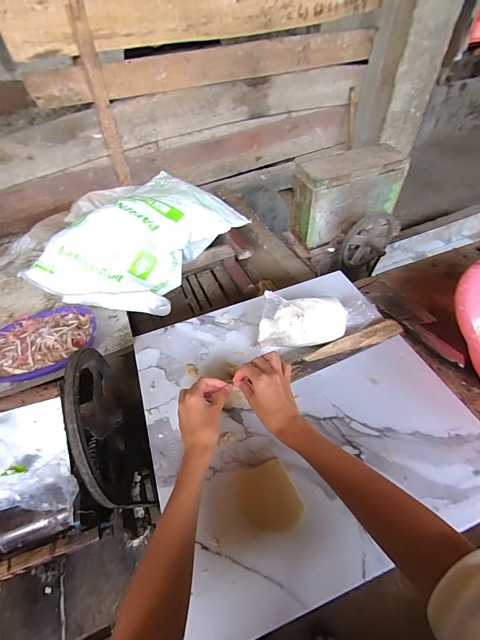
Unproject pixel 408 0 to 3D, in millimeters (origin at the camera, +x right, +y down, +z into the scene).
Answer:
(689, -1307, 1244)

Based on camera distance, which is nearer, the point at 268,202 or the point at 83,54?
the point at 83,54

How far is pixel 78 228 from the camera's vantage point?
939mm

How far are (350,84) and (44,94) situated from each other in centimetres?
141.0

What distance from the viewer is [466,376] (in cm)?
52.9

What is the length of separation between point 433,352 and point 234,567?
0.475 m

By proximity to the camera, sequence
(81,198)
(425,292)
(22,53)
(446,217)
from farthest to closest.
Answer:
(446,217) → (81,198) → (22,53) → (425,292)

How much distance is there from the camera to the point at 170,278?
1.001 m

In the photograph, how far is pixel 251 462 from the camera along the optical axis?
1.505 feet

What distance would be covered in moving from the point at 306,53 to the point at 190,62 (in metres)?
0.546

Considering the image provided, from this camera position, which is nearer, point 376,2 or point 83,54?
point 83,54

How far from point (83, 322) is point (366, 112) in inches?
68.18

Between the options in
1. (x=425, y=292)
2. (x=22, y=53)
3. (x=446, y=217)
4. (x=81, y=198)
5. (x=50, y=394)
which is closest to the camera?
(x=50, y=394)

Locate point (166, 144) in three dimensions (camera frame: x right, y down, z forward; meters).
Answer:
(-0.331, -0.786, 1.363)

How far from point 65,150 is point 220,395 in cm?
126.7

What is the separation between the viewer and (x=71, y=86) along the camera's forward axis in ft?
3.589

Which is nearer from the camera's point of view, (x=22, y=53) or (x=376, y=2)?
(x=22, y=53)

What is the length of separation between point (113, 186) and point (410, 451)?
145.0cm

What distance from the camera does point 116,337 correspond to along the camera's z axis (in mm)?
910

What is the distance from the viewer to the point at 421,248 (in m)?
1.917

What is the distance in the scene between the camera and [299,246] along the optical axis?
1058mm

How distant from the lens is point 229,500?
0.434 meters

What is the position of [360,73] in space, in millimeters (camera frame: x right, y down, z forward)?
(613, -1251, 1545)
